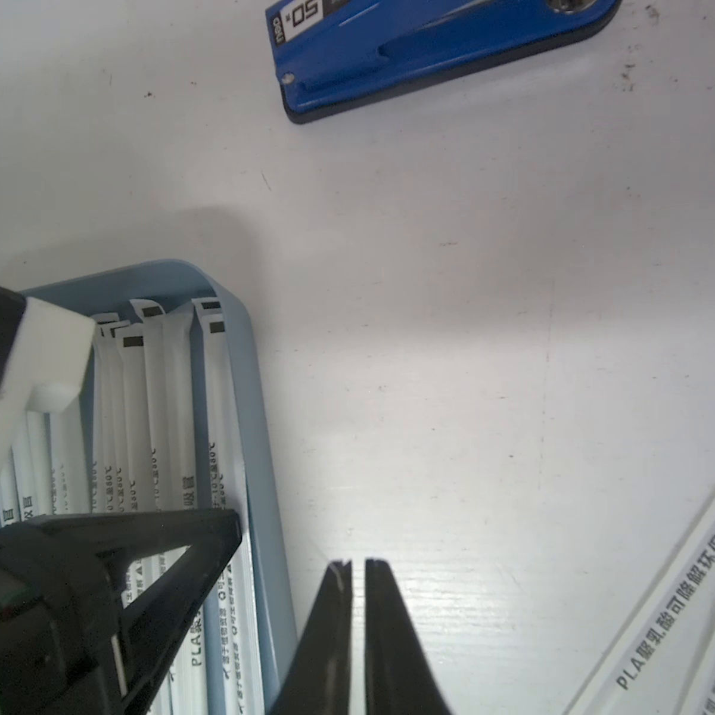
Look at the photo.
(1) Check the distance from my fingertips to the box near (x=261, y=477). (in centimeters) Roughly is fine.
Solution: Looks like 11 cm.
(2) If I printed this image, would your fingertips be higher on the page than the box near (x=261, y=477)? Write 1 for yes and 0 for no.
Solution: 0.
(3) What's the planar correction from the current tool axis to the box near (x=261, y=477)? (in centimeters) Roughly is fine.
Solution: It's 4 cm to the left and 5 cm down.
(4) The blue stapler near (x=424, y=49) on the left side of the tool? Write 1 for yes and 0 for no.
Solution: 0
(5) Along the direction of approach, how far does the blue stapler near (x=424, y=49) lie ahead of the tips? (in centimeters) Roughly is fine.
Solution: Around 15 cm to go.
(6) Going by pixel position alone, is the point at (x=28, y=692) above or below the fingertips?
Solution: The point at (x=28, y=692) appears below the fingertips in the photo.
